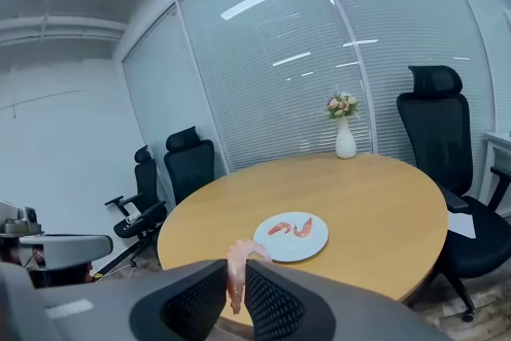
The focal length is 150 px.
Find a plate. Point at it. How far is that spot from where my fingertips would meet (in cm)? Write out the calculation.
Where the fingertips would meet: at (227, 256), depth ≈ 10.7 cm
Plate: at (293, 236), depth ≈ 29.7 cm
Ahead = object depth − fingertip depth = 29.7 − 10.7 = 19.0 cm
Right of the fingertips ≈ 12.2 cm
Down from the fingertips ≈ 5.5 cm
Straight-line distance = √(ahead² + right² + down²) = √(19.0² + 12.2² + 5.5²) = 23.2 cm
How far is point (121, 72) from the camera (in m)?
1.46
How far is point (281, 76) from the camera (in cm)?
83.7
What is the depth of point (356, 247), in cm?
21.8
